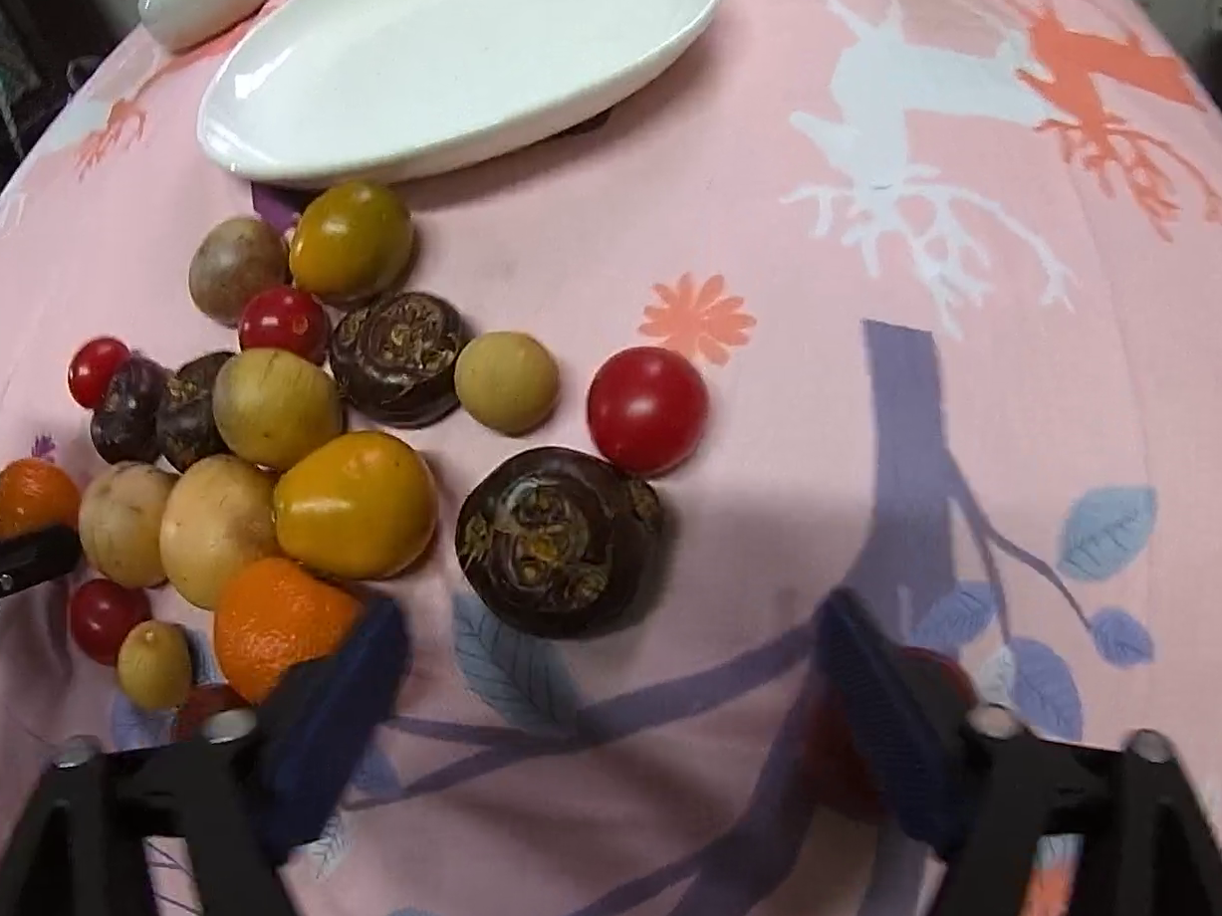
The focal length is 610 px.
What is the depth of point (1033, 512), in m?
0.143
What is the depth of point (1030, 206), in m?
0.178
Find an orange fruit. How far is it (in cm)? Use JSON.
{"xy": [276, 619], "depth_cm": 11.8}
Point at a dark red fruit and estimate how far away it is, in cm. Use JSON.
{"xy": [647, 394], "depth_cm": 14.4}
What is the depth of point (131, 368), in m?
0.174
